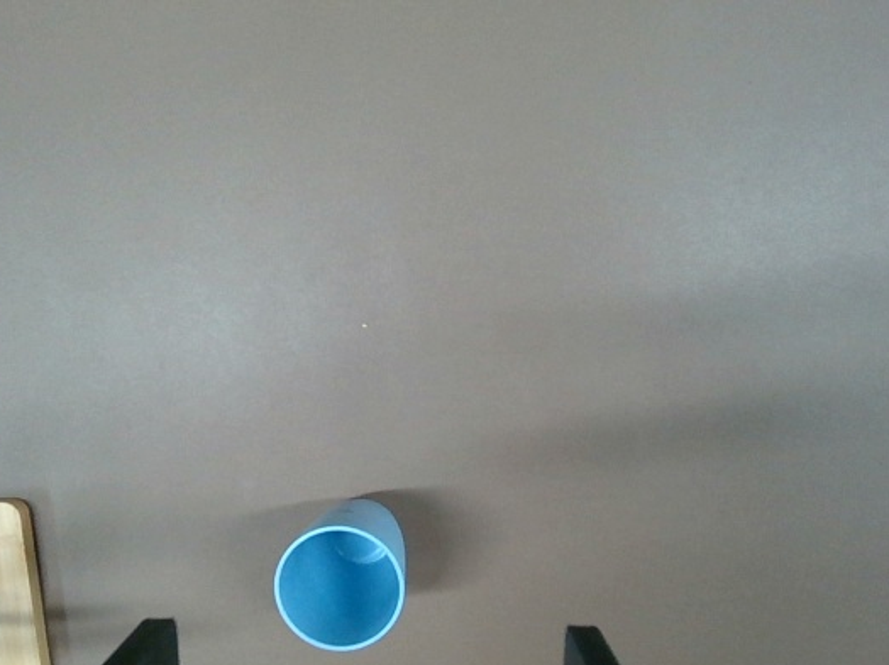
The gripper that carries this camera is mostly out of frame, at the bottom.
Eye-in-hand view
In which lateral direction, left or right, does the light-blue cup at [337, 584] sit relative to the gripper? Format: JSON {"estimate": "left"}
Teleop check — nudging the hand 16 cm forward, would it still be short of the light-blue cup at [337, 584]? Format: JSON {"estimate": true}
